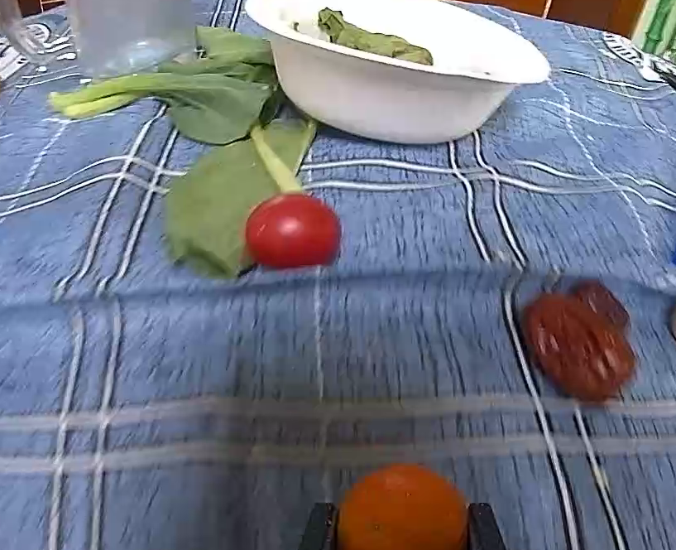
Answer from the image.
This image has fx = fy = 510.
(1) I'd like to know the distance between pixel (294,117) and pixel (548,484). [centimetres] Use a full sentence.
Solution: Between pixel (294,117) and pixel (548,484), the distance is 20 cm.
(2) How much distance separates the camera from pixel (548,484) in centimetres? Use a full sentence.
Solution: The range from the camera to pixel (548,484) is 13 cm.
(3) Quick check: how far is pixel (374,477) from pixel (625,188) in centimetres? Use a full sentence.
Solution: Going straight from pixel (374,477) to pixel (625,188) covers 22 cm.
(4) Can you tell how far pixel (83,300) is from the camera in centimetres? Use a full sentence.
Solution: The distance between the lens and pixel (83,300) is 17 cm.
